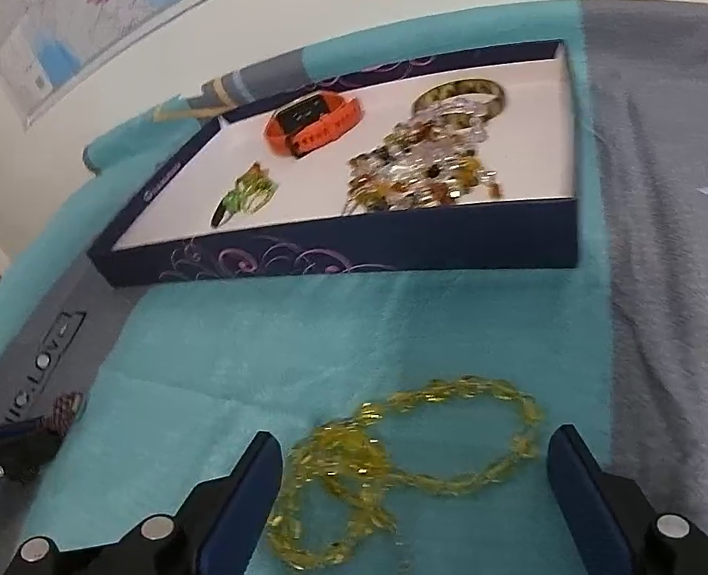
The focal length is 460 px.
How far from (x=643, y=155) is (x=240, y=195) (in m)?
0.237

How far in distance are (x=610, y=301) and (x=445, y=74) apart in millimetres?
220

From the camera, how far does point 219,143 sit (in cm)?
38.0

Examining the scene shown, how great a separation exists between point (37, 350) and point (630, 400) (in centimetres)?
36.3

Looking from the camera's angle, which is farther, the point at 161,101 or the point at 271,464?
the point at 161,101

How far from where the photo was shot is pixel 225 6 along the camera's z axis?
1.322 ft

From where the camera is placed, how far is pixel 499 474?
4.46 inches

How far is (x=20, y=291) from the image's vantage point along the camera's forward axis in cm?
39.6

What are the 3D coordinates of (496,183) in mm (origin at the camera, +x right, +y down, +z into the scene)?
(64, -49, 199)

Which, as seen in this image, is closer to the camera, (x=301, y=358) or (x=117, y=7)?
(x=301, y=358)

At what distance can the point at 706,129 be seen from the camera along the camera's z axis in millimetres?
180

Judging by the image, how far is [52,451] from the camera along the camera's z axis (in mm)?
194

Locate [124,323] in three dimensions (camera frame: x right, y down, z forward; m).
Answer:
(-0.140, 0.019, 0.251)

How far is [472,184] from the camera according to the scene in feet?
0.678

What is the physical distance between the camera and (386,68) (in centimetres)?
30.5

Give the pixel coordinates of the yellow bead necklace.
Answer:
(410, 471)

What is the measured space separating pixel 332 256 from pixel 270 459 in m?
0.104

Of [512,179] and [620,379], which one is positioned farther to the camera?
[512,179]
